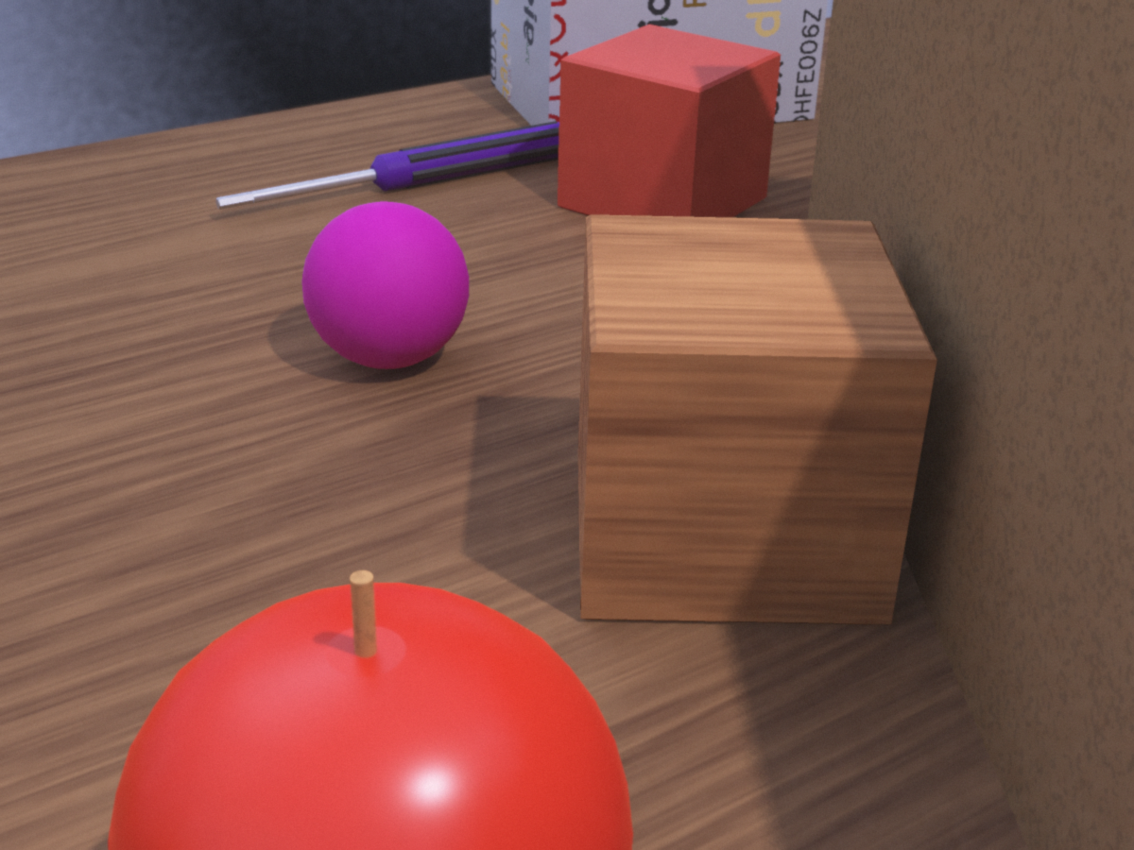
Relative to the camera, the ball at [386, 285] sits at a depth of 0.32 meters.
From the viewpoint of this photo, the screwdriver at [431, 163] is 0.43 meters away.
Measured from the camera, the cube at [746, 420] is 0.24 meters away.
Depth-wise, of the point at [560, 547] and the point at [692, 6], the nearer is the point at [560, 547].
